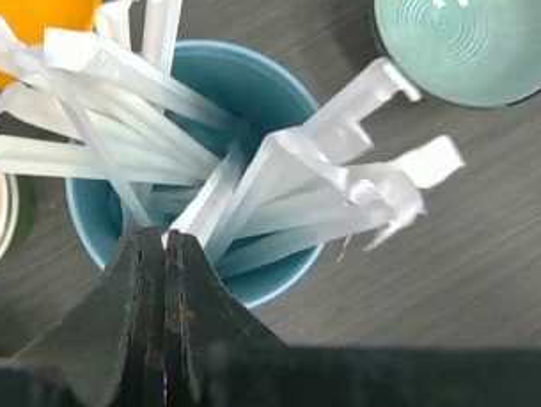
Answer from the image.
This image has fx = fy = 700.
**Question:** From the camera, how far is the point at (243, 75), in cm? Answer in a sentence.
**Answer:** The camera sees the point at (243, 75) at a depth of 28.2 centimeters.

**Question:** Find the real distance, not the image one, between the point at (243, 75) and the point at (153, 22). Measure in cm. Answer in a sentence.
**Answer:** The point at (243, 75) and the point at (153, 22) are 5.4 centimeters apart.

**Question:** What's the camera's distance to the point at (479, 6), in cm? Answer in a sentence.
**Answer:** Along the camera's viewing axis, the point at (479, 6) is 41.3 centimeters out.

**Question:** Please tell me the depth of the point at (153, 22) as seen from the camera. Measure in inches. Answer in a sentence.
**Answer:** From the lens, the point at (153, 22) is about 9.4 inches away.

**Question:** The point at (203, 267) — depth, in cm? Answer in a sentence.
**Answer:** Along the camera's viewing axis, the point at (203, 267) is 11.6 centimeters out.

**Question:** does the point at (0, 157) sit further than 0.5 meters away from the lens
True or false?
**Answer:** false

